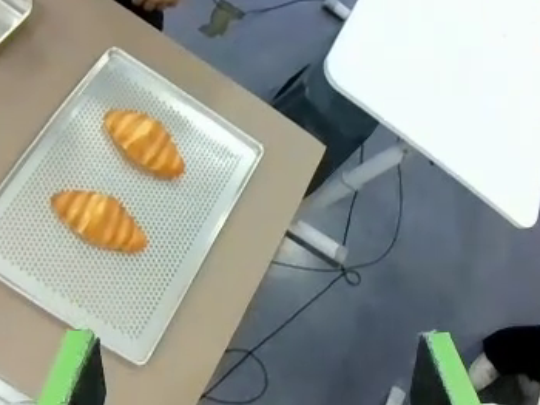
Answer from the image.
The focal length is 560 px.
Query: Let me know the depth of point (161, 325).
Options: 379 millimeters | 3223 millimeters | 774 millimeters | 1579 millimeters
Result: 774 millimeters
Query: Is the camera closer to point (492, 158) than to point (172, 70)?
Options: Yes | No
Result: No
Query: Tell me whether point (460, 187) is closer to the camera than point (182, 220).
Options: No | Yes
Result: No
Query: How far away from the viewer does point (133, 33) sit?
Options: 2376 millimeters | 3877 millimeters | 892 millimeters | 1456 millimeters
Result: 892 millimeters
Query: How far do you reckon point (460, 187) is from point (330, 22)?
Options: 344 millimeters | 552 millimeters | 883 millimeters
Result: 883 millimeters
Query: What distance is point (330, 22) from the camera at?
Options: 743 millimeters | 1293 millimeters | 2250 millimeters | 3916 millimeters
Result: 2250 millimeters
